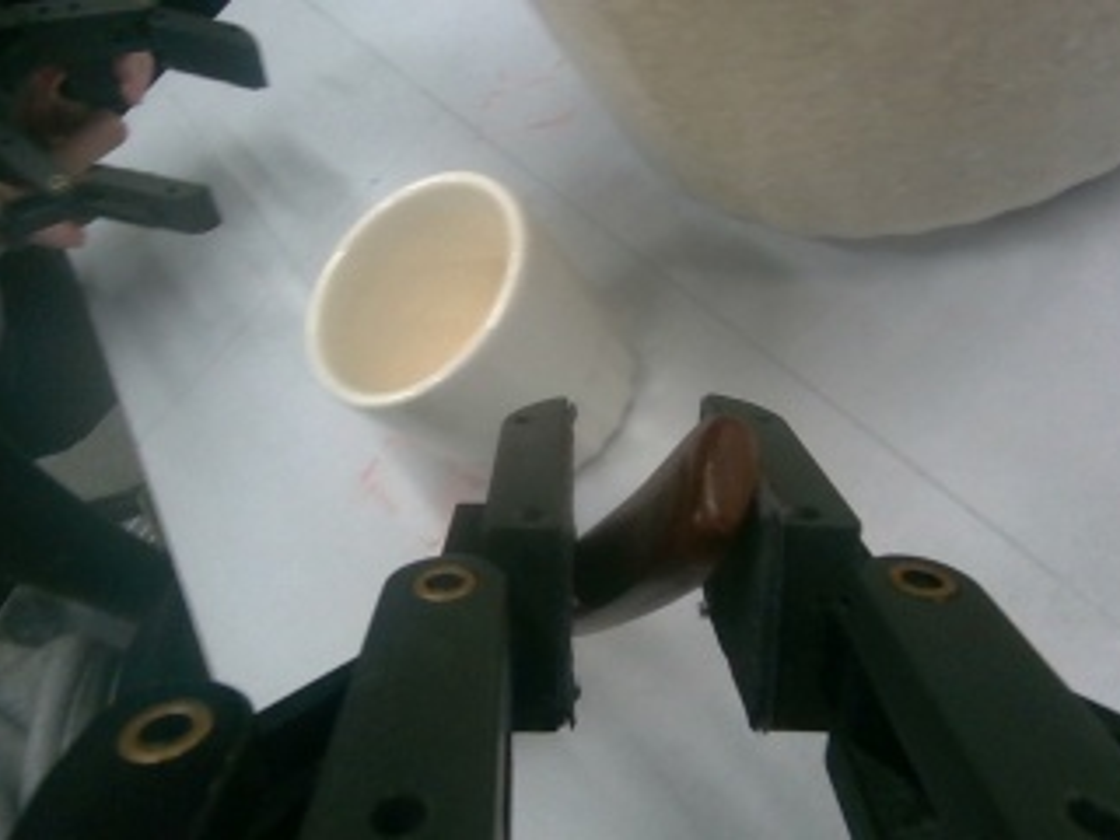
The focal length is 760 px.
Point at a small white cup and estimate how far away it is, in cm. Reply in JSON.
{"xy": [439, 337], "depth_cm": 22.3}
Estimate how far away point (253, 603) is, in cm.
26.1
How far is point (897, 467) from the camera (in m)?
0.177
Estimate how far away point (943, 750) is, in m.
0.053
